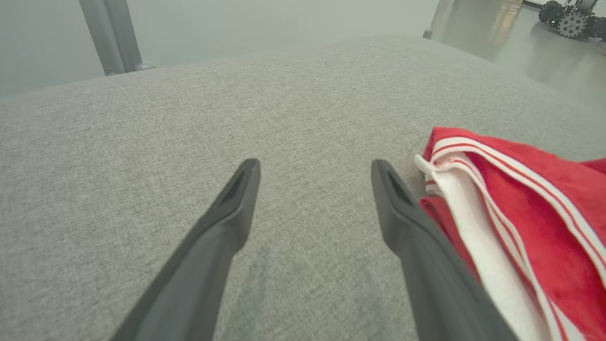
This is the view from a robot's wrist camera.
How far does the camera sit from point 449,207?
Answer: 14.7 centimeters
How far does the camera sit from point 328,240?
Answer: 14.5 centimeters
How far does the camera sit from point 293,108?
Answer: 23.0 centimeters
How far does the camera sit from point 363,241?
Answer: 14.8 centimeters
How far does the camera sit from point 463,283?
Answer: 6.3 centimeters
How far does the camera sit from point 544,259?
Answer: 12.9 centimeters
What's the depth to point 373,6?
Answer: 72.7 centimeters
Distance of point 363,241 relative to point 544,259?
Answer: 8.4 centimeters
